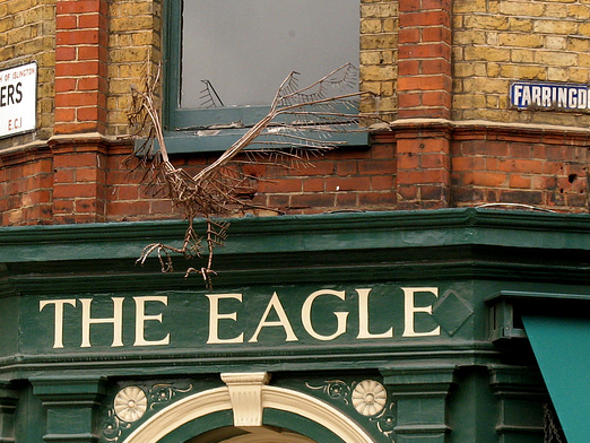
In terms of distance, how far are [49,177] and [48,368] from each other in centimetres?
139

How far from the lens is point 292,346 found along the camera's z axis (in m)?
14.2

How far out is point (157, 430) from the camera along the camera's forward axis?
14355 millimetres

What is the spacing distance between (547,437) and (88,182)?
3.35 m

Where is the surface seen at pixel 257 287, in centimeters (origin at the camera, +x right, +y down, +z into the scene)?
(-23, 39, 1442)

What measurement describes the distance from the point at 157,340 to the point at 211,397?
1.64 ft

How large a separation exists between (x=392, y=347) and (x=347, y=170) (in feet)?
4.44

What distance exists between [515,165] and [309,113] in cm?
130

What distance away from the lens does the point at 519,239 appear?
13.9 metres

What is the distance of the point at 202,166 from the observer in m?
15.0

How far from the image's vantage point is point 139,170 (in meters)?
15.1

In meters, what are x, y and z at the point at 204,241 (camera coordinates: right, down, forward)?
(-0.54, 0.12, 14.35)

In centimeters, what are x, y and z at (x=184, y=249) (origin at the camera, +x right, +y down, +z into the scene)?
(-63, 16, 1381)

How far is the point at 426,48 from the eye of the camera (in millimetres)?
14476

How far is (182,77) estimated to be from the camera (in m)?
15.7

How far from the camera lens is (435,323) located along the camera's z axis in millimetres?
13949

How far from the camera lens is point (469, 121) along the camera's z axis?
14474 millimetres

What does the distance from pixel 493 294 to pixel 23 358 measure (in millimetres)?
2922
